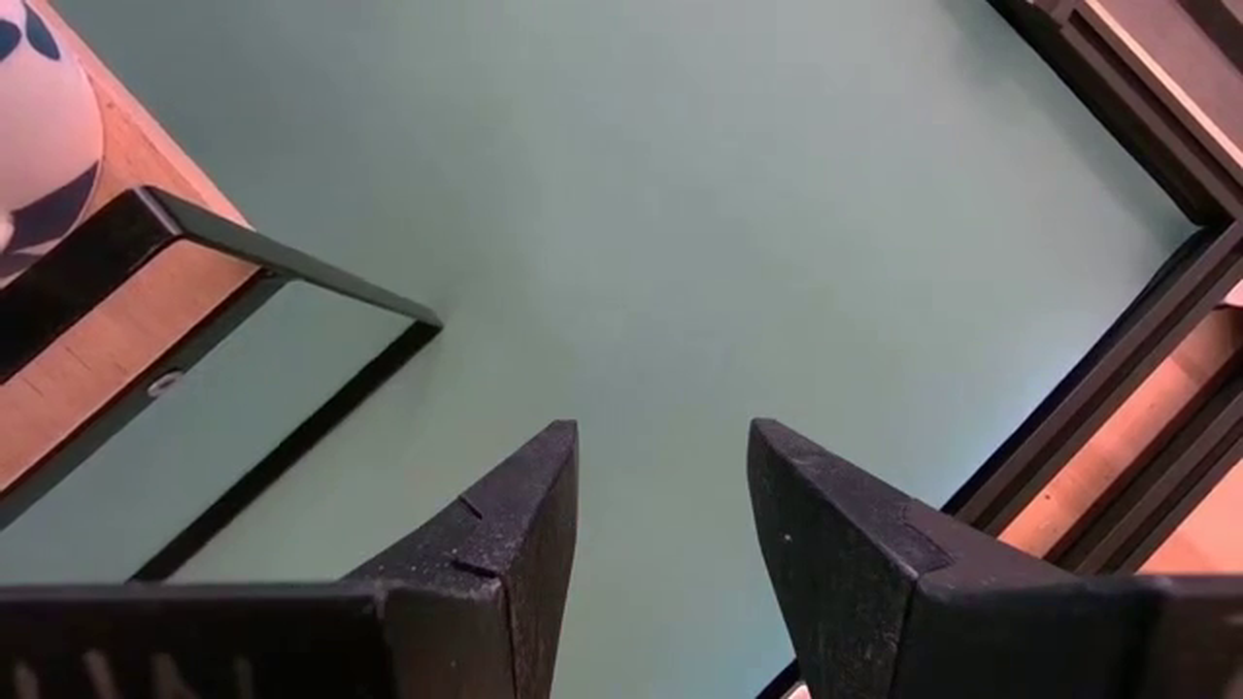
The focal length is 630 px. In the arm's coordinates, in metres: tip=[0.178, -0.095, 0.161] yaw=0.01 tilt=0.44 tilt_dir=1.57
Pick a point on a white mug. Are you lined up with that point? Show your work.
White mug: at (49, 107)
Spot straight below the gripper: (643, 423)
Gap right in the image ≈ -0.116 m
Gap up in the image ≈ 0.064 m
Image right, in the arm's axes = (cos(yaw), sin(yaw)) = (cos(0.01), sin(0.01)) = (1.000, 0.010)
Image up, in the arm's axes = (-sin(yaw), cos(yaw)) = (-0.010, 1.000)
Move = gap right * image right + gap up * image up = -0.116 * (1.000, 0.010) + 0.064 * (-0.010, 1.000) = (-0.117, 0.063) m
Goal = tip + move = (0.178, -0.095) + (-0.117, 0.063) = (0.061, -0.032) m
Distance to move = sqrt((-0.117)^2 + 0.063^2) = 0.133 m
Lined up (within 0.02 m)? 0.133 >= 0.02, so no
